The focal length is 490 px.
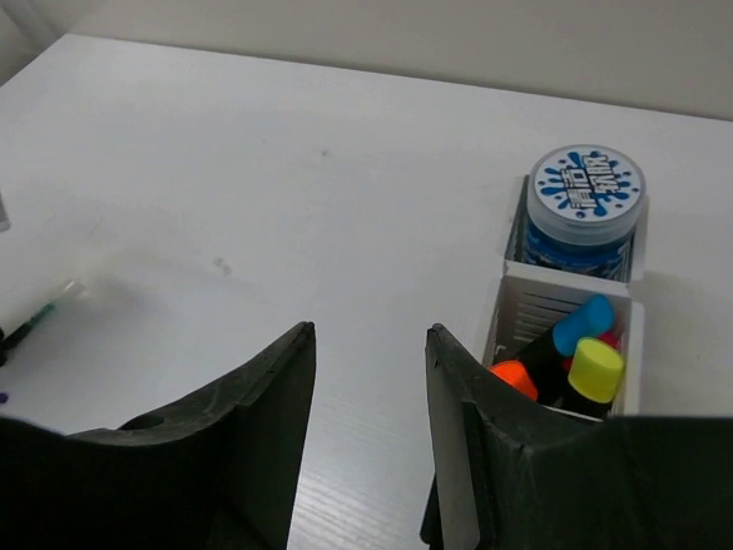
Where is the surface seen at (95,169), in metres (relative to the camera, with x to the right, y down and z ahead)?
(-0.325, -0.127, 0.601)

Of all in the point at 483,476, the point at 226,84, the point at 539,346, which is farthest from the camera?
the point at 226,84

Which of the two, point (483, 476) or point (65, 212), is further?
point (65, 212)

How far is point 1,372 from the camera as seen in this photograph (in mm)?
459

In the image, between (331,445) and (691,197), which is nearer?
(331,445)

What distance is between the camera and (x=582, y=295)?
282 millimetres

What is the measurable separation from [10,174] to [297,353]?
678 mm

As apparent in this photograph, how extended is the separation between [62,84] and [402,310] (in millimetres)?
647

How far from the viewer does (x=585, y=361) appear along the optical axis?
0.260 m

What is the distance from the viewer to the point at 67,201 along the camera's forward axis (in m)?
0.579

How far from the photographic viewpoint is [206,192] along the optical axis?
541 mm

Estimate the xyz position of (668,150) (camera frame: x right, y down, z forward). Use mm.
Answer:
(288, -118, 452)

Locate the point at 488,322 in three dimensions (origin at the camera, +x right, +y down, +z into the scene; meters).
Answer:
(0.069, 0.027, 0.278)

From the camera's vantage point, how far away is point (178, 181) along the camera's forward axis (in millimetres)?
560

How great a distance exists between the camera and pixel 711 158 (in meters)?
0.438

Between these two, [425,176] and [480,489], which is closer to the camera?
[480,489]

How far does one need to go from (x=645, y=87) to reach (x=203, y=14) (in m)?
0.547

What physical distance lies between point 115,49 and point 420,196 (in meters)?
0.581

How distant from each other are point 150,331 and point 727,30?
56.7 cm

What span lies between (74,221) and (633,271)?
0.557 meters

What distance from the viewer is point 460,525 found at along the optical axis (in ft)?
0.262

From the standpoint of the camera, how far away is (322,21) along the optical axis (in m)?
0.577

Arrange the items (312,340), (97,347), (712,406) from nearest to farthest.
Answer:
(312,340) < (712,406) < (97,347)
